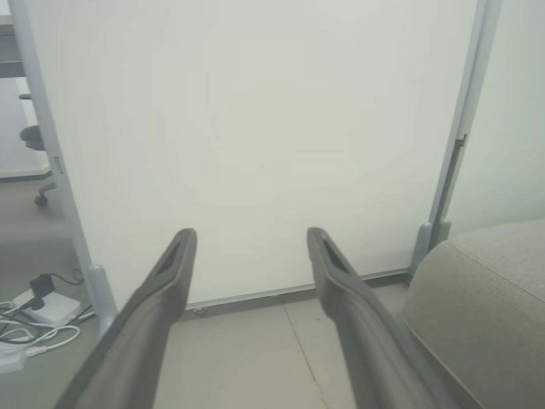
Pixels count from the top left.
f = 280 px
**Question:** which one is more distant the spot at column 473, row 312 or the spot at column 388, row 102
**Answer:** Of the pair the spot at column 473, row 312 and the spot at column 388, row 102, the one farther out is the spot at column 388, row 102.

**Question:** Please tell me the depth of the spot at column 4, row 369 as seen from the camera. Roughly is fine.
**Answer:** The spot at column 4, row 369 has a depth from the camera of 603 mm.

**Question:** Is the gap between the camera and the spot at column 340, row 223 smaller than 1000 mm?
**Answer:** yes

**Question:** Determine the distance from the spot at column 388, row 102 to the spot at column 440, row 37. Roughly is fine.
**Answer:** The Euclidean distance from the spot at column 388, row 102 to the spot at column 440, row 37 measures 187 mm.

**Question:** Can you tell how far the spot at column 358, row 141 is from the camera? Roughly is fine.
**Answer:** The picture puts the spot at column 358, row 141 at a depth of 713 mm.

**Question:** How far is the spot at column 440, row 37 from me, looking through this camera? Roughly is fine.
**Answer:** The distance between the lens and the spot at column 440, row 37 is 669 mm.

